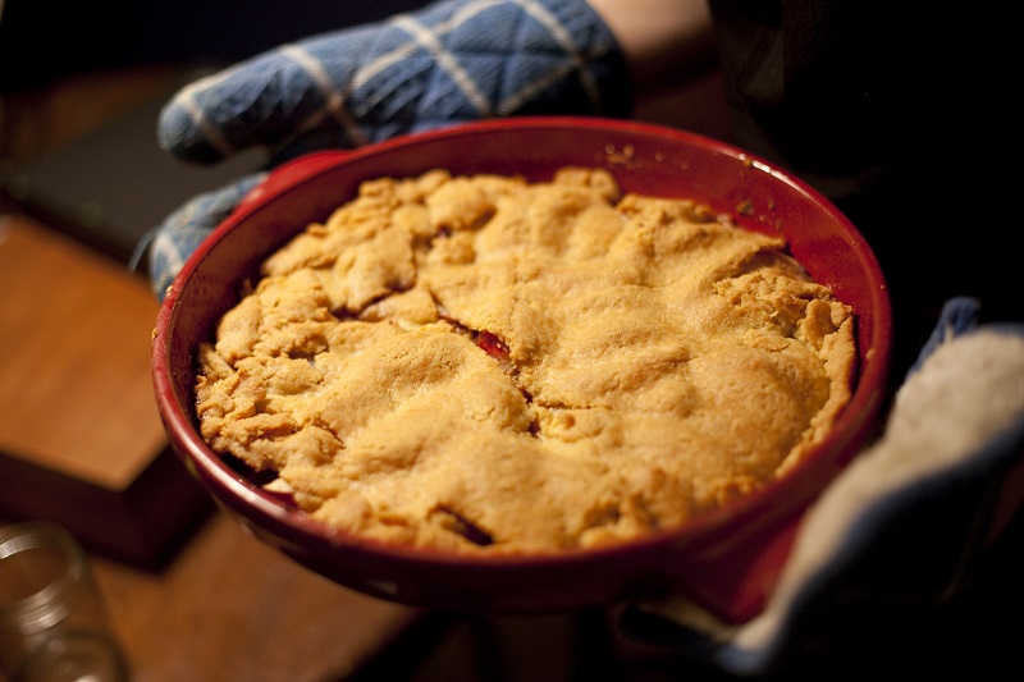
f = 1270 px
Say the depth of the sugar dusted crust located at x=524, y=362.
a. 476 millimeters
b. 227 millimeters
a
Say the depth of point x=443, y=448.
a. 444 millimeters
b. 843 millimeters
a
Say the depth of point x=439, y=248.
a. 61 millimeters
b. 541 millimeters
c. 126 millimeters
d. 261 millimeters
b
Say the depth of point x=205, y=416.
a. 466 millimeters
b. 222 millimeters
a
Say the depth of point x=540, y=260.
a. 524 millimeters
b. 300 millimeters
a
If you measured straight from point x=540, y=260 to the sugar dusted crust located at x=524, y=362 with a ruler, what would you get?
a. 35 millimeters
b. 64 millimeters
b
